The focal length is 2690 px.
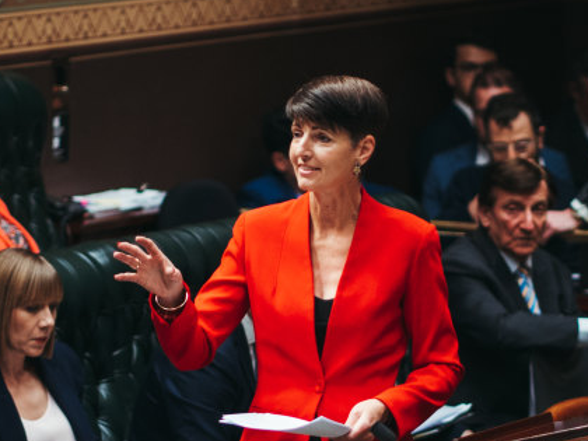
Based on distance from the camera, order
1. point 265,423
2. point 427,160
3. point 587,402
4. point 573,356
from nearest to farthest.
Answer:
point 265,423 < point 587,402 < point 573,356 < point 427,160

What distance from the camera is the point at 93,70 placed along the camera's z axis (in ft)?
38.1

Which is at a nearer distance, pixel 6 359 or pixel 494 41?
pixel 6 359

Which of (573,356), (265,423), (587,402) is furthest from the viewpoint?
(573,356)

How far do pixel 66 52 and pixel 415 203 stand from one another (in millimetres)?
2633

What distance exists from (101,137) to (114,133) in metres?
0.14

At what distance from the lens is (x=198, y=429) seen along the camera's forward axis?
7087mm

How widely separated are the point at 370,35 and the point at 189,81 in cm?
210

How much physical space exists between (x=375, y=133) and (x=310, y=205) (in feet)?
0.76

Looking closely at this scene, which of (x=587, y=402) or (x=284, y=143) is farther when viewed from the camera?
(x=284, y=143)

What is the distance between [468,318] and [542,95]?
29.1 feet

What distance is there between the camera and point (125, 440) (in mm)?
7858

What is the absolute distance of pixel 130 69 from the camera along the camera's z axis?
1199 centimetres

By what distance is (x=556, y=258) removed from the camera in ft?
30.7

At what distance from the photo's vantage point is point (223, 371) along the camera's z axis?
7185mm

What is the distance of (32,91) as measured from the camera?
10663 millimetres

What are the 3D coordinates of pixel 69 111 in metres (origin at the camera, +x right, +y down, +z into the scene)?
(-0.96, -0.47, 11.49)

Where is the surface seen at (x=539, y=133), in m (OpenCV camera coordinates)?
(1.01, -0.36, 11.09)

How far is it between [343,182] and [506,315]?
334 cm

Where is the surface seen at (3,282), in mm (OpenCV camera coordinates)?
(-736, 156, 6813)

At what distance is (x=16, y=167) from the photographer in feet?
34.9

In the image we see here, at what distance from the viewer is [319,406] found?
4953 millimetres
